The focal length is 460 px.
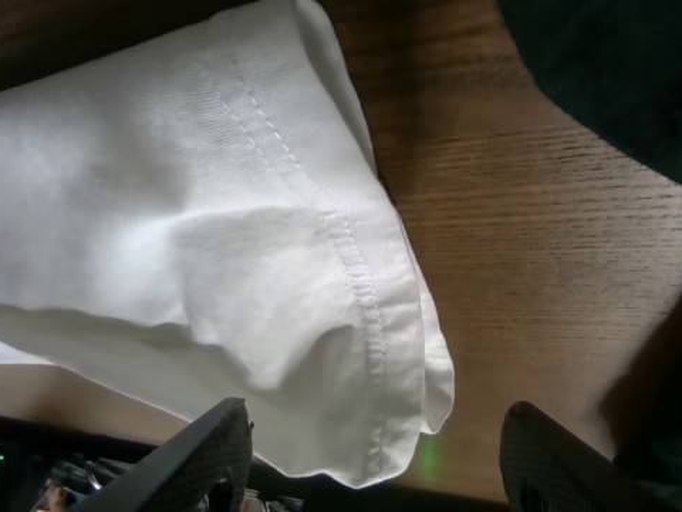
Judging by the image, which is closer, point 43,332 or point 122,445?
point 43,332

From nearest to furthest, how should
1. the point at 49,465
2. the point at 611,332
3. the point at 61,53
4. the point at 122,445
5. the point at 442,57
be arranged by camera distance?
the point at 442,57
the point at 61,53
the point at 611,332
the point at 122,445
the point at 49,465

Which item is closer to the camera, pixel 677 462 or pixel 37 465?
pixel 677 462

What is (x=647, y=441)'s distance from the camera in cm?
14.7

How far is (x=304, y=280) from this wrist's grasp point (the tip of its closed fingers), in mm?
51

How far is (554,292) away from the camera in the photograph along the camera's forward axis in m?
0.129

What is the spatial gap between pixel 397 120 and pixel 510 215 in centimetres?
3.8

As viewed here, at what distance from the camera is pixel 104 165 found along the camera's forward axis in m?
0.116

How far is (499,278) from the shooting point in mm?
132

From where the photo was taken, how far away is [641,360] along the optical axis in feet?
0.467

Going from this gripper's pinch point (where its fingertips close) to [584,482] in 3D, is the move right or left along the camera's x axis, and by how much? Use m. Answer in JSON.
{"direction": "right", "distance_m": 0.025}

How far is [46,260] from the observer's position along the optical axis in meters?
0.157

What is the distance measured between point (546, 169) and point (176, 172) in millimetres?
84

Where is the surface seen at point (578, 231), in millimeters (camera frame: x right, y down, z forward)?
(59, -6, 110)

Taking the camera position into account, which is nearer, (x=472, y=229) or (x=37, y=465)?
(x=472, y=229)

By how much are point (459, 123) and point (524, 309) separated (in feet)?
0.228

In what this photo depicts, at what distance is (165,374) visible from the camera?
18.2 cm

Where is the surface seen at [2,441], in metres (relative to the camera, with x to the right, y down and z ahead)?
(-0.405, 0.223, 0.581)

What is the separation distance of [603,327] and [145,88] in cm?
13.8

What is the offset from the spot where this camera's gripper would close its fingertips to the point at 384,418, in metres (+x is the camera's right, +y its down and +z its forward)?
(0.008, 0.019, 0.058)

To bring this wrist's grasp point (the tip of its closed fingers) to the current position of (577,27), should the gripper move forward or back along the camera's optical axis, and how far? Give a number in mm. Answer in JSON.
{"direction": "back", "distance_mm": 25}

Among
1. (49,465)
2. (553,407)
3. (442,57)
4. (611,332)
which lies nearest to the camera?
(442,57)

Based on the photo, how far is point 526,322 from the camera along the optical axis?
0.145 m

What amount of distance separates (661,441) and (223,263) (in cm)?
14.7

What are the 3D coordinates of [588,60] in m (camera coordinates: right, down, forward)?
(0.041, -0.032, 0.073)

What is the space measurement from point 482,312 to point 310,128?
3.40 inches

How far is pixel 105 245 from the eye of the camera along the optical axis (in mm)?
139
